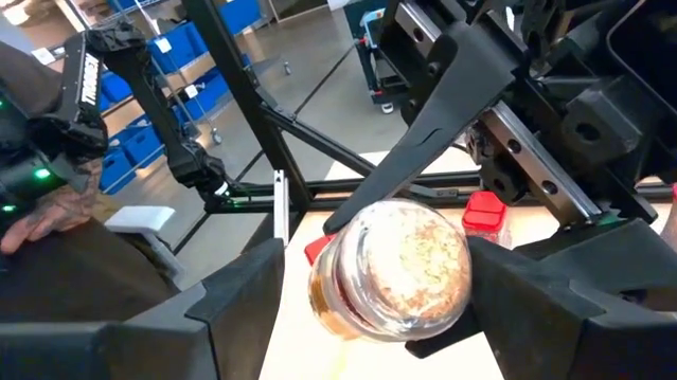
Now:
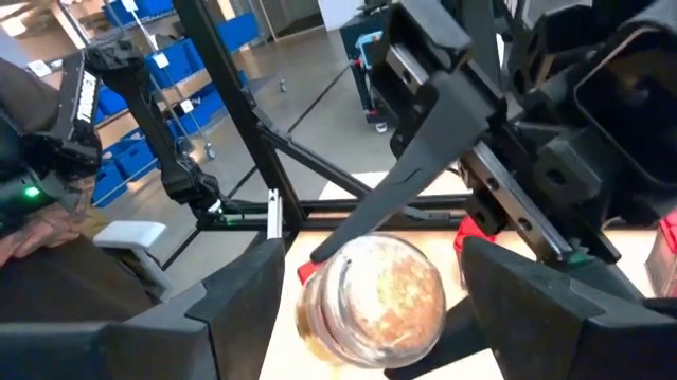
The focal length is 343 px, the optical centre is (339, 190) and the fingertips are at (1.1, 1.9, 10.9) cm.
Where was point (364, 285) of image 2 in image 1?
[385, 251]
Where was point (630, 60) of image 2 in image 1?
out of view
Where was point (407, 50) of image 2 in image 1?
[417, 5]
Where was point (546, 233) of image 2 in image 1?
[573, 196]
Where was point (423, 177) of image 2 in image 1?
[442, 136]
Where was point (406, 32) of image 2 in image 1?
out of view
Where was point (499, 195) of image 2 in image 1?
[521, 158]
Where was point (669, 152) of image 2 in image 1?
out of view
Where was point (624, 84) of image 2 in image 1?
[657, 28]
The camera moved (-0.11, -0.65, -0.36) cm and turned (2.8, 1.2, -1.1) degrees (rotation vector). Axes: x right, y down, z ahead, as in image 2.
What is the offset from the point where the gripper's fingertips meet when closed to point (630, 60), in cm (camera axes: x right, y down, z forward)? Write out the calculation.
Same point in image 1: out of view, so can't triangulate
Estimated depth ≈ 10.1 cm
Right of the camera = (x - centre x) · depth / focal length = (630 - 339) · 10.1 / 343 = 8.6 cm
Down from the camera = (y - centre y) · depth / focal length = (60 - 190) · 10.1 / 343 = -3.8 cm
From the fingertips = (right, down, depth) - fingertips = (8.6, -3.8, 10.1) - (1.1, 1.9, 10.9) = (7.5, -5.7, -0.8) cm
Is that point where the fingertips would close? no
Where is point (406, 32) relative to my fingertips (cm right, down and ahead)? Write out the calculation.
Same point in image 1: out of view, so can't triangulate
Estimated depth ≈ 14.6 cm
Right of the camera = (x - centre x) · depth / focal length = (406 - 339) · 14.6 / 343 = 2.9 cm
Down from the camera = (y - centre y) · depth / focal length = (32 - 190) · 14.6 / 343 = -6.7 cm
From the fingertips = (right, down, depth) - fingertips = (2.9, -6.7, 14.6) - (1.1, 1.9, 10.9) = (1.8, -8.6, 3.7) cm
Is that point where the fingertips would close? no
